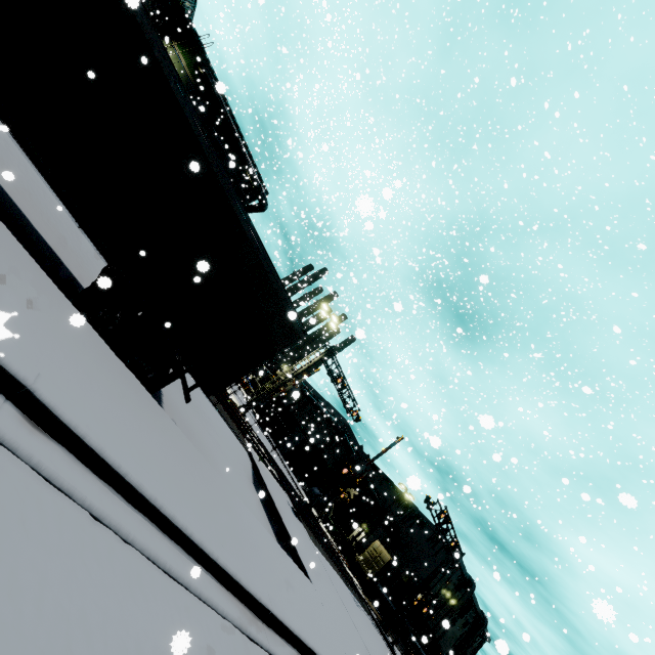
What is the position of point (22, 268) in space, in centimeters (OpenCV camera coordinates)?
(-404, -78, 433)

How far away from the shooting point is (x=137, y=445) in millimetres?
4336

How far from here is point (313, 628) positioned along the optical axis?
6980 mm

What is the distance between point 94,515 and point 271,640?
154 inches

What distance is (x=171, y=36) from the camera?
30.0 meters

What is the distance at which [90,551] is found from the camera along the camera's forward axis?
112 inches

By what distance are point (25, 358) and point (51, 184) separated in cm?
407

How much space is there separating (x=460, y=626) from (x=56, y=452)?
93.4m

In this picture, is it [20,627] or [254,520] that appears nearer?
[20,627]

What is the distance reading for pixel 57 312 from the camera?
178 inches

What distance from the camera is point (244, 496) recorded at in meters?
10.9

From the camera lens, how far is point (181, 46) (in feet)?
98.7

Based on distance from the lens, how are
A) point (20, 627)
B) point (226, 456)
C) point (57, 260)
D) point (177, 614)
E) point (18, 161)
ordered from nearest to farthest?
point (20, 627) < point (177, 614) < point (57, 260) < point (18, 161) < point (226, 456)

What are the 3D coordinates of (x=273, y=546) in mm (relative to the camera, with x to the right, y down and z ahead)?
(-1350, 5489, 8227)

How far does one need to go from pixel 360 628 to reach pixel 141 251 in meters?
20.0

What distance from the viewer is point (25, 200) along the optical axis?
821 cm

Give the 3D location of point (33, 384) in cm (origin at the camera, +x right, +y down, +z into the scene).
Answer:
(-270, 52, 300)

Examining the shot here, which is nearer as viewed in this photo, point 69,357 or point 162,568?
point 162,568

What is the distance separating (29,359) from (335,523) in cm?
4968

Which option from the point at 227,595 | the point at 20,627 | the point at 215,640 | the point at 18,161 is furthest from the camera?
the point at 18,161

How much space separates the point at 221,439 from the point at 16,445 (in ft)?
34.6

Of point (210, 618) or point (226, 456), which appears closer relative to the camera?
point (210, 618)

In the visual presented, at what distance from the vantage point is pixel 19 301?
12.2 feet
